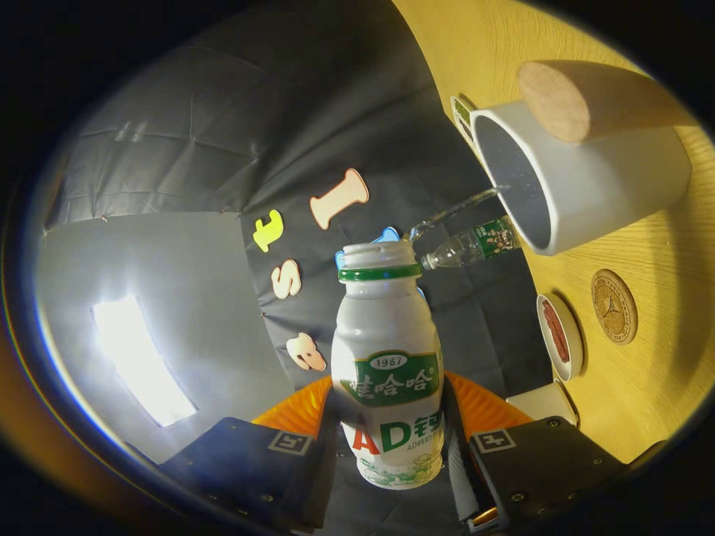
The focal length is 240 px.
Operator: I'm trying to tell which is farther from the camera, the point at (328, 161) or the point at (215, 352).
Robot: The point at (215, 352) is more distant.
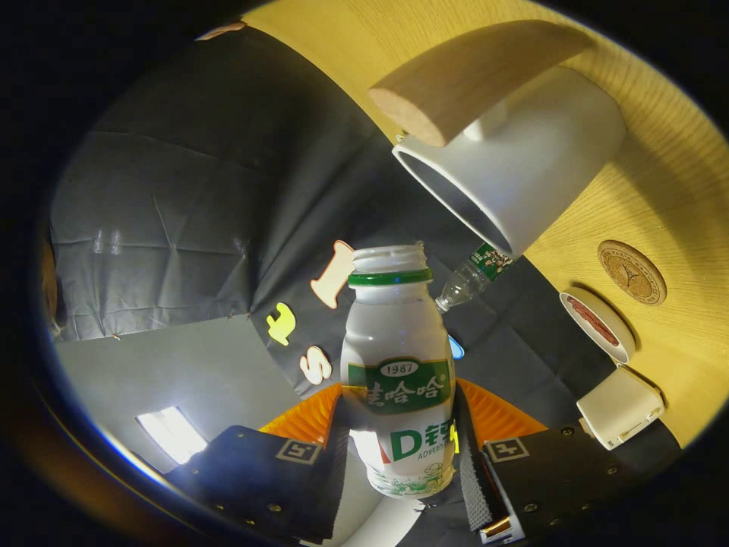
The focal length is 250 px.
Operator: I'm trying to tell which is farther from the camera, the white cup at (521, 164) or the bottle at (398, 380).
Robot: The bottle is more distant.
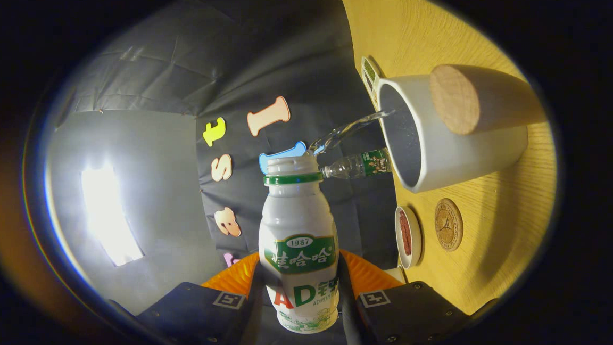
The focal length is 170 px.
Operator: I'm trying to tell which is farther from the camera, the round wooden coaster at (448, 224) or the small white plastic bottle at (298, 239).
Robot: The round wooden coaster is more distant.
